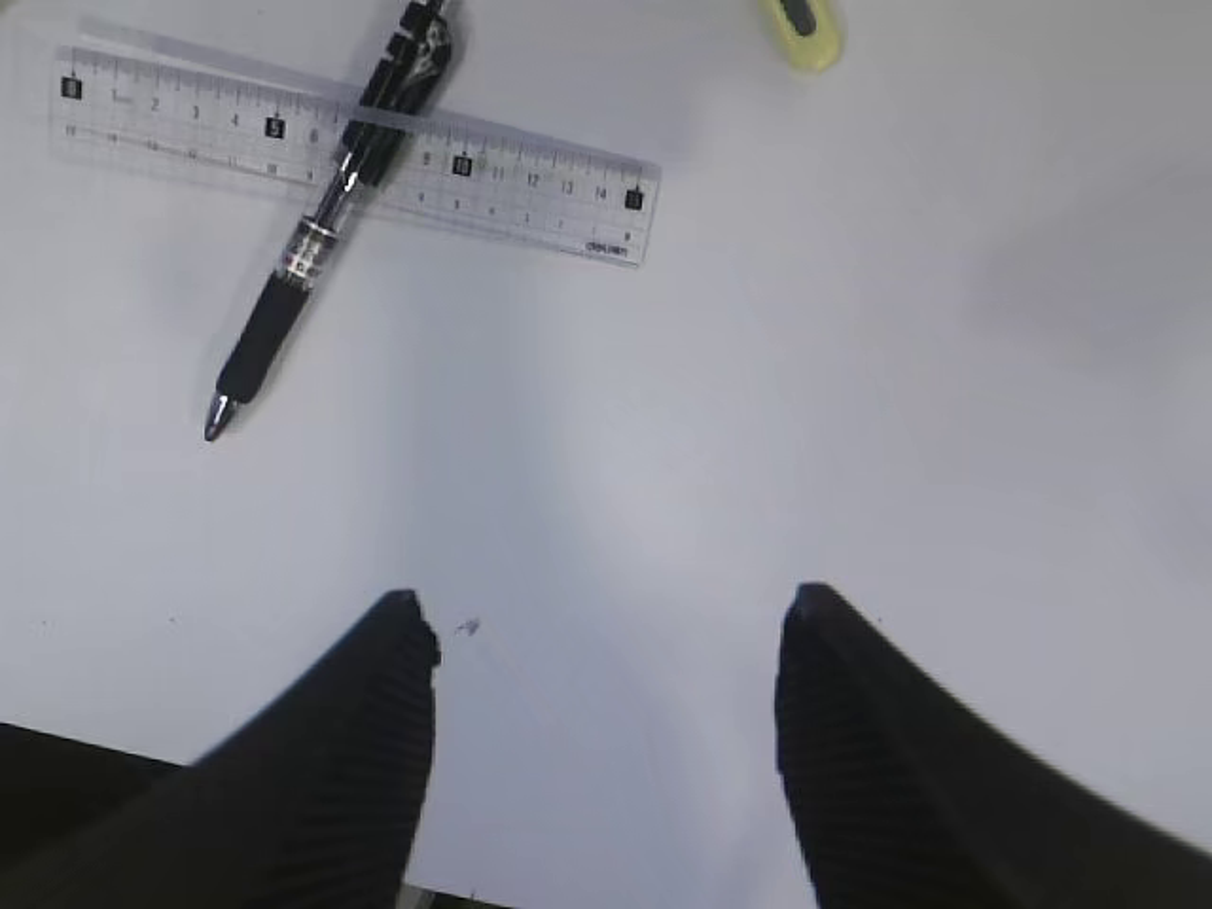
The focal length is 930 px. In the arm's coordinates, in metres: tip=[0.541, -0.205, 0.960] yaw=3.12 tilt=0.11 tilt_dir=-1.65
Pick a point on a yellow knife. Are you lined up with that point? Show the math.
Yellow knife: pixel (819, 46)
Spot straight below the gripper: (586, 331)
Gap right in the image ≈ 0.064 m
Gap up in the image ≈ 0.080 m
Image right, in the arm's axes = (cos(yaw), sin(yaw)) = (cos(3.12), sin(3.12)) = (-1.000, 0.022)
Image up, in the arm's axes = (-sin(yaw), cos(yaw)) = (-0.022, -1.000)
Move = gap right * image right + gap up * image up = 0.064 * (-1.000, 0.022) + 0.080 * (-0.022, -1.000) = (-0.066, -0.079) m
Goal = tip + move = (0.541, -0.205) + (-0.066, -0.079) = (0.475, -0.284) m
Distance to move = sqrt((-0.066)^2 + (-0.079)^2) = 0.103 m
Lined up (within 0.02 m)? 0.103 >= 0.02, so no
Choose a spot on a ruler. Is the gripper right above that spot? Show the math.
Ruler: pixel (478, 178)
Spot straight below the gripper: (586, 331)
Gap right in the image ≈ -0.031 m
Gap up in the image ≈ 0.044 m
Image right, in the arm's axes = (cos(yaw), sin(yaw)) = (cos(3.12), sin(3.12)) = (-1.000, 0.022)
Image up, in the arm's axes = (-sin(yaw), cos(yaw)) = (-0.022, -1.000)
Move = gap right * image right + gap up * image up = -0.031 * (-1.000, 0.022) + 0.044 * (-0.022, -1.000) = (0.030, -0.045) m
Goal = tip + move = (0.541, -0.205) + (0.030, -0.045) = (0.571, -0.250) m
Distance to move = sqrt(0.030^2 + (-0.045)^2) = 0.054 m
Lined up (within 0.02 m)? 0.054 >= 0.02, so no
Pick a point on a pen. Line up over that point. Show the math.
Pen: pixel (409, 71)
Spot straight below the gripper: (586, 331)
Gap right in the image ≈ -0.048 m
Gap up in the image ≈ 0.073 m
Image right, in the arm's axes = (cos(yaw), sin(yaw)) = (cos(3.12), sin(3.12)) = (-1.000, 0.022)
Image up, in the arm's axes = (-sin(yaw), cos(yaw)) = (-0.022, -1.000)
Move = gap right * image right + gap up * image up = -0.048 * (-1.000, 0.022) + 0.073 * (-0.022, -1.000) = (0.046, -0.074) m
Goal = tip + move = (0.541, -0.205) + (0.046, -0.074) = (0.587, -0.279) m
Distance to move = sqrt(0.046^2 + (-0.074)^2) = 0.087 m
Lined up already (within 0.02 m)? 0.087 >= 0.02, so no
